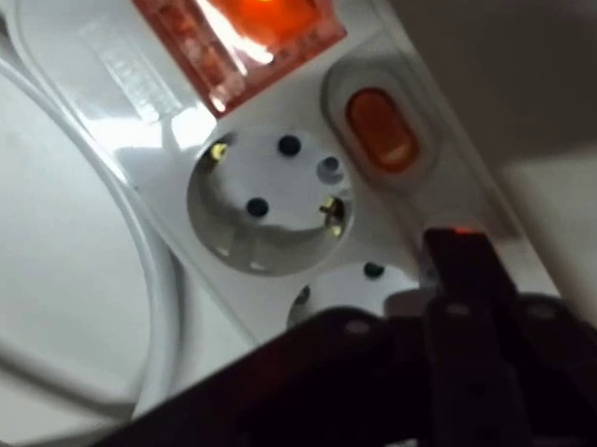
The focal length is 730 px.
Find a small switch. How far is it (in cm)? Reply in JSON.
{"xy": [381, 129], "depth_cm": 16.8}
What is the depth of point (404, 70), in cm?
16.3
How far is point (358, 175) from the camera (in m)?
0.173
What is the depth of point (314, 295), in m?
0.189
